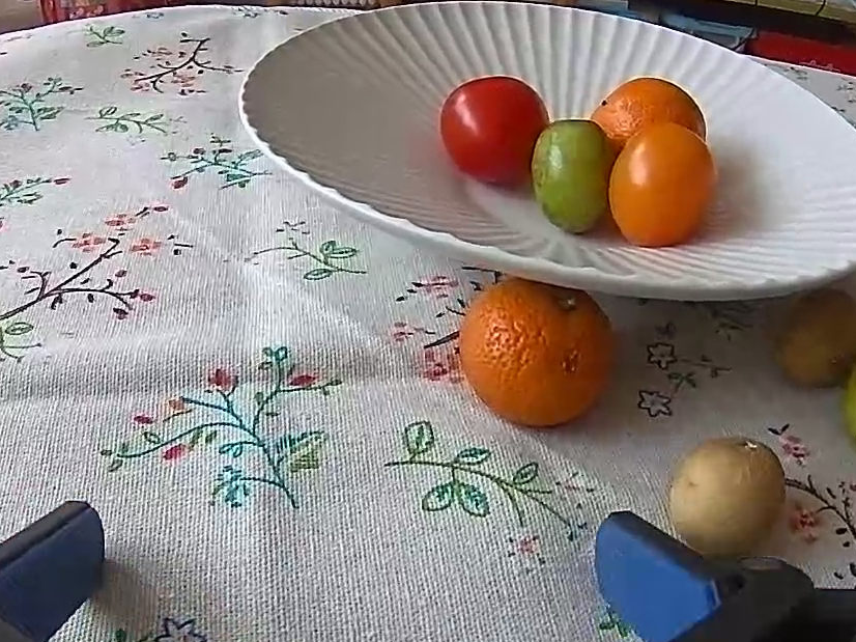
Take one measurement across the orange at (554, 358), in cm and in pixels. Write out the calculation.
Real span ≈ 3.5 cm
Opposite edges: (459, 339), (610, 369)
Span in the image = sqrt((610 - 459)^2 + (369 - 339)^2) = 154 px
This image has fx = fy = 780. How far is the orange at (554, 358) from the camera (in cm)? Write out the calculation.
Distance from the camera = focal length * real span / span in the image = 780 * 3.5 / 154 = 17.7 cm
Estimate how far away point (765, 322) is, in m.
0.205
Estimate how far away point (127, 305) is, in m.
0.208
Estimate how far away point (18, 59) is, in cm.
33.5
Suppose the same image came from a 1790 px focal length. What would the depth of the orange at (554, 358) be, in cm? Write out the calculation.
Distance from the camera = focal length * real span / span in the image = 1790 * 3.5 / 154 = 40.7 cm
